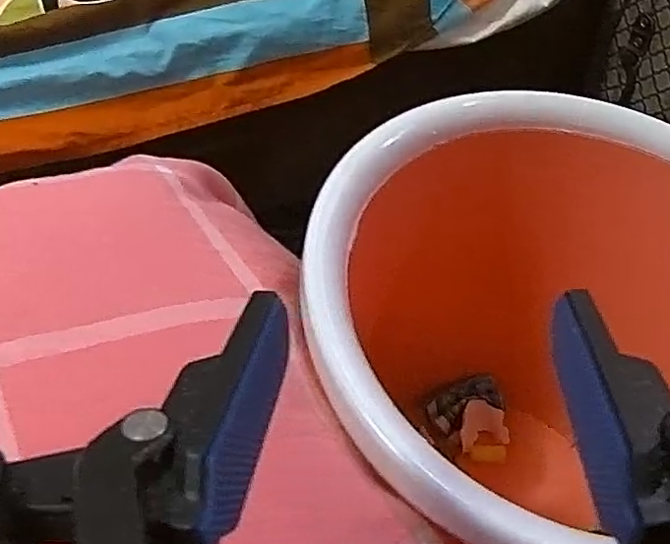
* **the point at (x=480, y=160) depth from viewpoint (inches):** 12.7
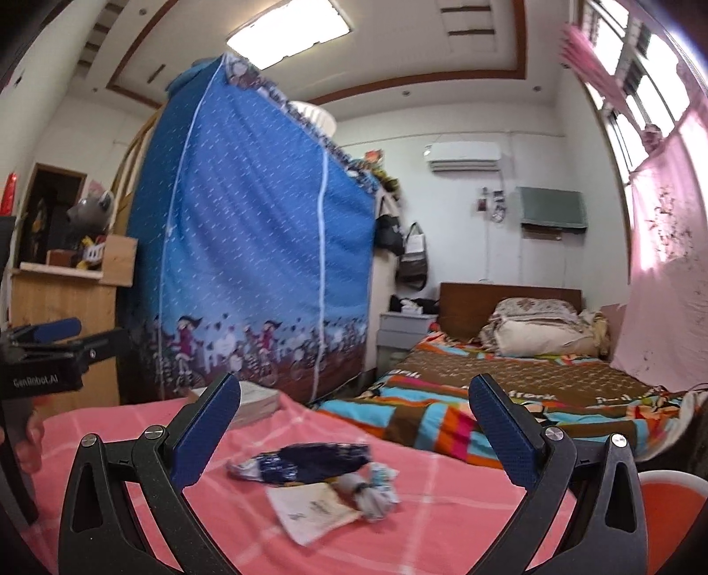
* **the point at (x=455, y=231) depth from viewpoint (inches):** 97.6
